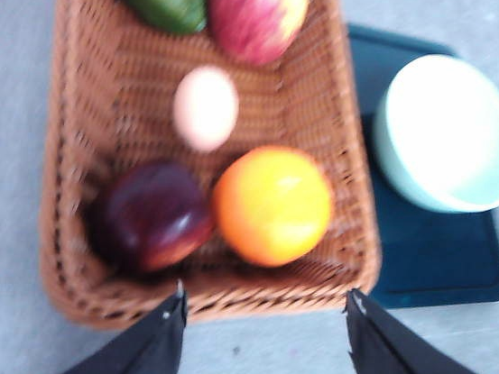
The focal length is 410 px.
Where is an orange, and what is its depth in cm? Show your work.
Position in the image: (272, 196)
Opposite edges: (224, 236), (322, 174)
Apparent size = √((322 - 224)² + (236 - 174)²) = 116 px
True size ≈ 7.6 cm
Distance = focal length · true size / apparent size = 410 · 7.6 / 116 = 26.9 cm
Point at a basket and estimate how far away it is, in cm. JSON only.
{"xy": [119, 68], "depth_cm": 30.1}
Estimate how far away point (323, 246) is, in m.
0.293
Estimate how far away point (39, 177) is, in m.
0.271
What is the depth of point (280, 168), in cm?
25.7
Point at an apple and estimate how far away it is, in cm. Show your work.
Position in the image: (254, 22)
Opposite edges: (210, 27), (300, 27)
Apparent size = 300 - 210 = 90 px
True size ≈ 6.7 cm
Distance = focal length · true size / apparent size = 410 · 6.7 / 90 = 30.5 cm
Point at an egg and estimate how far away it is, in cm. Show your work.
Position in the image: (206, 103)
Opposite edges: (205, 66), (205, 151)
Apparent size = 151 - 66 = 85 px
True size ≈ 6.0 cm
Distance = focal length · true size / apparent size = 410 · 6.0 / 85 = 28.9 cm
